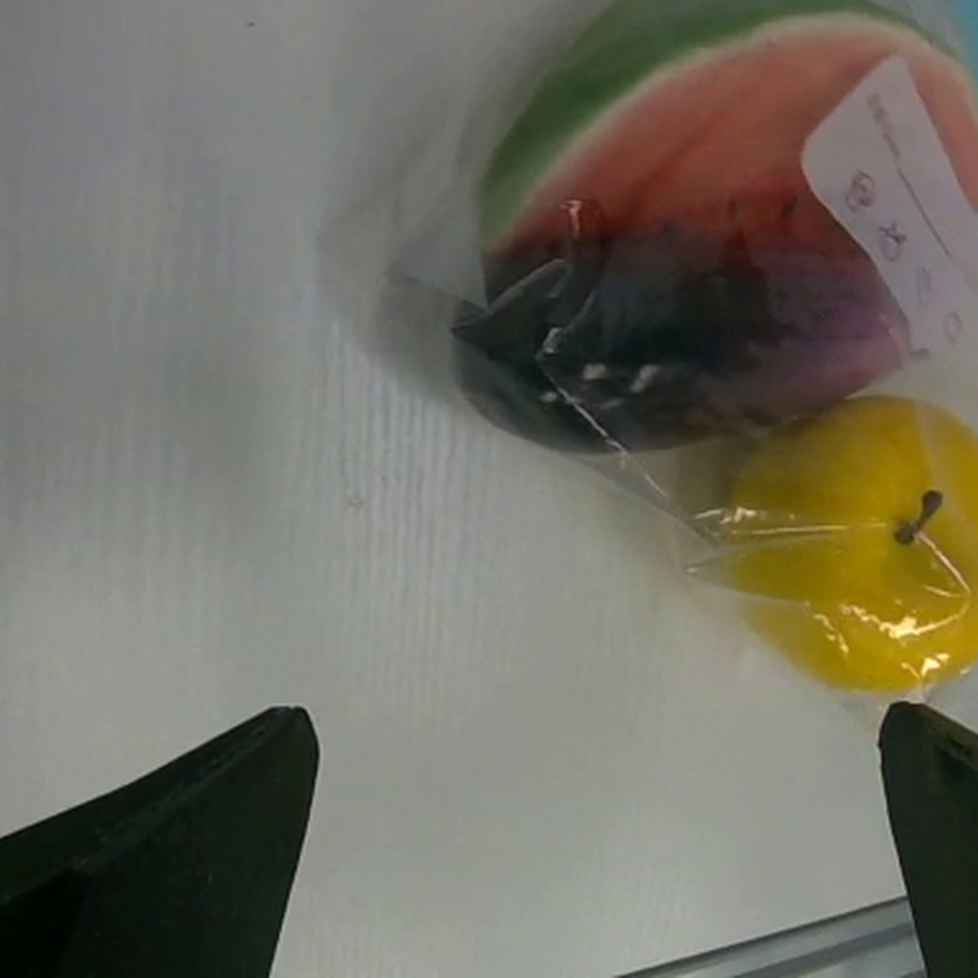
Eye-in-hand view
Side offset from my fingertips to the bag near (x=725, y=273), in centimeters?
2.9 right

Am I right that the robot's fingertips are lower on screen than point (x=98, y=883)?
no

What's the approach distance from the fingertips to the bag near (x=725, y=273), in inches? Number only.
4.7

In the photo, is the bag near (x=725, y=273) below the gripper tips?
no

